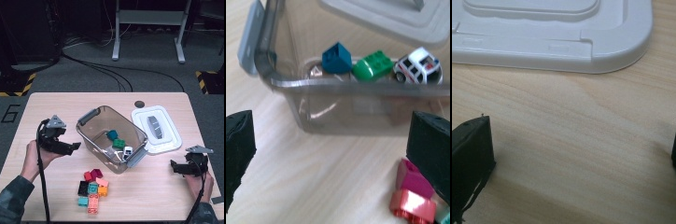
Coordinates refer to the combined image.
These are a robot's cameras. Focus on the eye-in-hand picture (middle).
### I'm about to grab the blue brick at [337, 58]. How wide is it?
41 mm

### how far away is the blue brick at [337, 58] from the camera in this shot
277 mm

